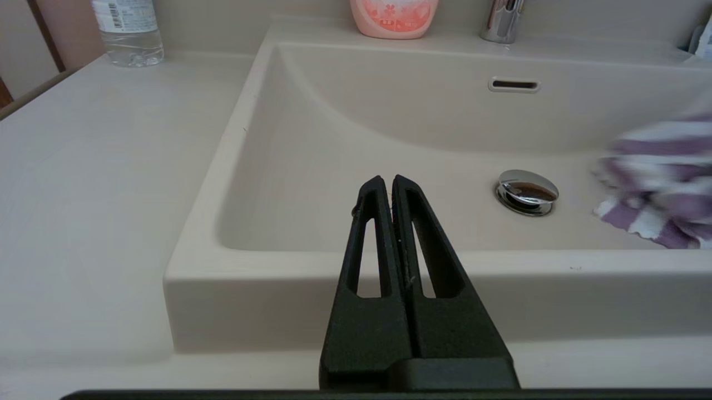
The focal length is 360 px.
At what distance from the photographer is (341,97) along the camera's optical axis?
42.3 cm

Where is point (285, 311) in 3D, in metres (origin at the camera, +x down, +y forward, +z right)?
(0.045, 0.153, -0.030)

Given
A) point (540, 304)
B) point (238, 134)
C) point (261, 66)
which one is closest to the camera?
point (540, 304)

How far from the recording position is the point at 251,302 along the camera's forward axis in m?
0.15

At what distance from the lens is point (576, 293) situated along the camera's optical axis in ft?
0.52

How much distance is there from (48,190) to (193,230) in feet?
0.65

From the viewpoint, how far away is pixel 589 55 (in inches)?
17.97

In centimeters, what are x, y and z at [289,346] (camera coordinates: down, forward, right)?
(6.6, 16.9, -3.1)

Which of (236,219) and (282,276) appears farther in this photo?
(236,219)

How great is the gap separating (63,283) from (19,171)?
13.7 cm

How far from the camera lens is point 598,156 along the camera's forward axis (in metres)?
0.47

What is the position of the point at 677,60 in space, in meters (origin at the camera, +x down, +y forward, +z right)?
(-0.189, 0.463, 0.420)

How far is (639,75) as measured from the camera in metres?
0.44

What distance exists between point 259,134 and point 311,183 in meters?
0.09

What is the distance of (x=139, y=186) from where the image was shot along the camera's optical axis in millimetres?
274

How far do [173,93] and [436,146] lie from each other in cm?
31.4

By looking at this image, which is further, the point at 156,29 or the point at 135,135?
the point at 156,29

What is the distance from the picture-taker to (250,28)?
1.595ft

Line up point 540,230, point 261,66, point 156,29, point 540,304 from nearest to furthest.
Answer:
point 540,304
point 261,66
point 540,230
point 156,29

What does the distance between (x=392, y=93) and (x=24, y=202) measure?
35.5cm

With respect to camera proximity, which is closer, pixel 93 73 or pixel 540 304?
pixel 540 304

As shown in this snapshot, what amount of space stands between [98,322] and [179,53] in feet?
1.37

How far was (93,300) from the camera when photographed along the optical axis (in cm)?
19.9
